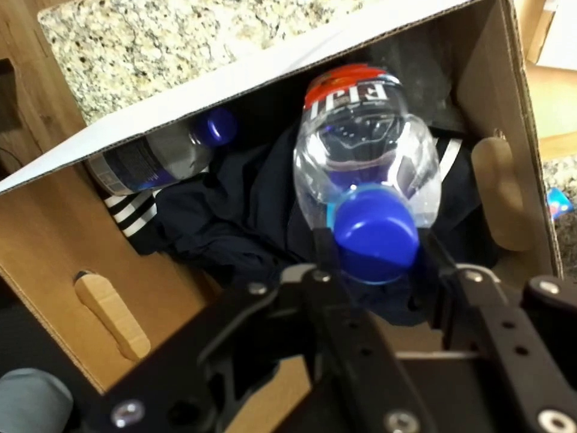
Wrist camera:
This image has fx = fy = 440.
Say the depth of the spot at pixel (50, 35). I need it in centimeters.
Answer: Its depth is about 50.6 centimeters.
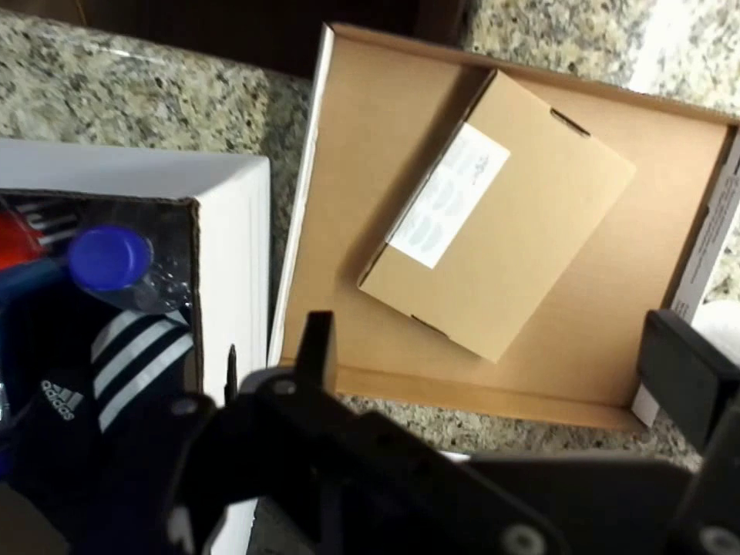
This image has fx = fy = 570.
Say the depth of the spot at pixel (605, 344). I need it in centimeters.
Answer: Its depth is about 59.2 centimeters.
